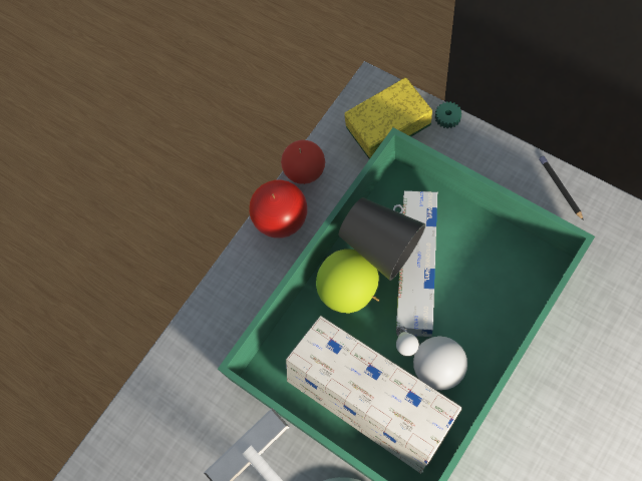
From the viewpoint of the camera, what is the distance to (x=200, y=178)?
1.802m

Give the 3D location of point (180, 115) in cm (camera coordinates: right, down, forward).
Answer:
(-36.2, -32.1, 187.5)

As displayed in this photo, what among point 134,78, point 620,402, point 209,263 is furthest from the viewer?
point 134,78

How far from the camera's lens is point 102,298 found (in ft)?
5.619

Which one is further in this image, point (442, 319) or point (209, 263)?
point (209, 263)

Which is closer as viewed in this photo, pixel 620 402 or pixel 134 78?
pixel 620 402

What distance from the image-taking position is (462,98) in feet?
5.542

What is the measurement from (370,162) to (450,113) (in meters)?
0.176

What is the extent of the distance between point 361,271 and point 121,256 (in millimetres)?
979

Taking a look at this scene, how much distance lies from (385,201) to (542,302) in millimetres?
254

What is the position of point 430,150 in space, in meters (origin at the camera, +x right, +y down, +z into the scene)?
(0.148, -0.121, 0.982)

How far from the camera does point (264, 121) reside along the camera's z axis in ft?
6.049

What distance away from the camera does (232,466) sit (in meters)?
0.709

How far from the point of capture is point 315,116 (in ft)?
6.017

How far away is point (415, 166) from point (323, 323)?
280 mm

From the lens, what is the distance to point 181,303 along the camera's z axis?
5.540ft

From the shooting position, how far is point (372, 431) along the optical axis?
88.2cm

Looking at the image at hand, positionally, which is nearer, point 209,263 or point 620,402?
point 620,402

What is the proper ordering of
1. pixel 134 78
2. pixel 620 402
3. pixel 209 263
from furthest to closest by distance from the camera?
1. pixel 134 78
2. pixel 209 263
3. pixel 620 402

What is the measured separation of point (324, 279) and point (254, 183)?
2.917ft

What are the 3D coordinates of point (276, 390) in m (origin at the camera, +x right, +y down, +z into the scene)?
(-0.059, 0.197, 0.957)

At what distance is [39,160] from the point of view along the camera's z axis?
186.8 cm

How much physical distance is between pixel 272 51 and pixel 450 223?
1064 millimetres
